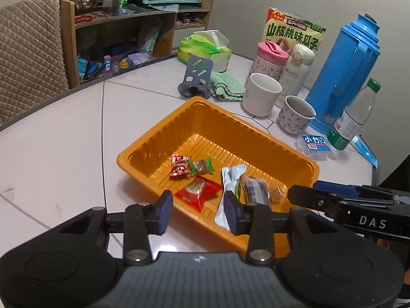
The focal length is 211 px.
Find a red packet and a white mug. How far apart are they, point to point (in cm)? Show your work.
Red packet: pixel (197, 192), depth: about 29.9 cm
White mug: pixel (261, 95), depth: about 46.1 cm
Gap across the image: about 23.1 cm
Depth gap = 46.1 - 29.9 = 16.2 cm
Total distance = sqrt(gap across the image^2 + depth gap^2) = sqrt(23.1^2 + 16.2^2) = 28.2 cm
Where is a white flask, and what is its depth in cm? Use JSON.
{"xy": [299, 66], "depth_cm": 47.1}
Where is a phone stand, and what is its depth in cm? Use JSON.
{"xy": [196, 77], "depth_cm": 48.1}
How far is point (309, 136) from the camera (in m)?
0.454
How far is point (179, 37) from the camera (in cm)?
115.8
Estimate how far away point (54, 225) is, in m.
0.241
